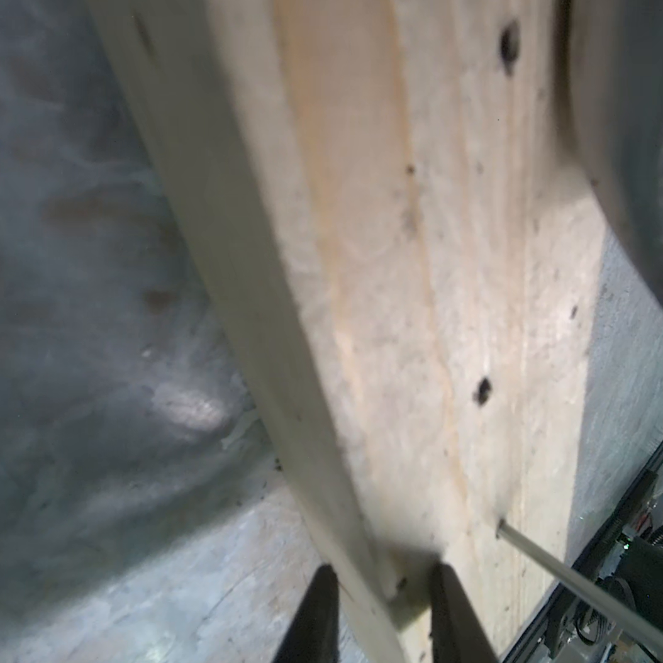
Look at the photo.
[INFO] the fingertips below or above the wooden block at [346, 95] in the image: below
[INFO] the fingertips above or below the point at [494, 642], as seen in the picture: above
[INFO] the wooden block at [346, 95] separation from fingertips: 90 mm
